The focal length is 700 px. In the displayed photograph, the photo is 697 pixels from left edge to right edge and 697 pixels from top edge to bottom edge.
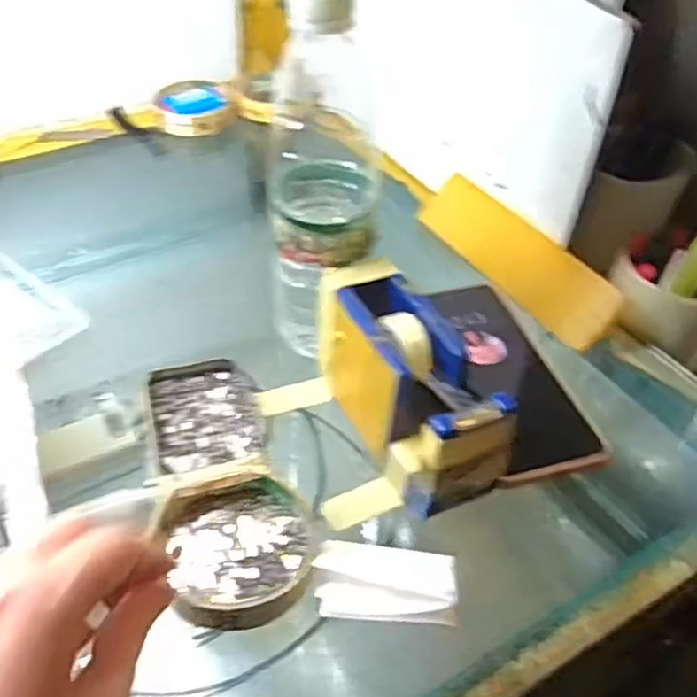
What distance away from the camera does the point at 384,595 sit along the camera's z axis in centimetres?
34.2

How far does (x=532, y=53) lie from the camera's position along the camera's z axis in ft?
1.595

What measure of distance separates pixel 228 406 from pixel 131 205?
1.190 ft

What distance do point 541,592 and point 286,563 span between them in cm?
30.6

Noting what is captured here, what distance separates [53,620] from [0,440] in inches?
9.10

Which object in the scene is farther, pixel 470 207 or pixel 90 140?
pixel 90 140

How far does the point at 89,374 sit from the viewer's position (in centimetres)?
70.9

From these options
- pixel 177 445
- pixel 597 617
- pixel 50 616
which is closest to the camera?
pixel 50 616

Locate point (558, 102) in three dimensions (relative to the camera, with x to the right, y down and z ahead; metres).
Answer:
(0.139, -0.164, 0.476)

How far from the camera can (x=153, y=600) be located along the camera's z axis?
26.6 cm

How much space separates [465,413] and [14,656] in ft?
0.719

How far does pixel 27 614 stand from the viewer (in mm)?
203

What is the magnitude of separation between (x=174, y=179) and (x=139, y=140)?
5.1cm

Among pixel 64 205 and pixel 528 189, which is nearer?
pixel 528 189

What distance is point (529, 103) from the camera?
50.5cm

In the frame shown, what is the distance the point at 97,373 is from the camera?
0.711 meters

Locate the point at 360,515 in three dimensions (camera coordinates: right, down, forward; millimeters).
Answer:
(6, 91, 383)

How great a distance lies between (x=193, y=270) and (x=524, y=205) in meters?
0.361

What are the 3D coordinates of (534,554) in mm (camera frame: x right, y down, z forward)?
(153, 171, 591)

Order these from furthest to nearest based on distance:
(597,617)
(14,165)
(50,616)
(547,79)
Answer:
(14,165), (547,79), (597,617), (50,616)

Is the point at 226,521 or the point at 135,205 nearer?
the point at 226,521

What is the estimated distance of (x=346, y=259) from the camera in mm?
416

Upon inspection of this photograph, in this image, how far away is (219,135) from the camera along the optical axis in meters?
0.705
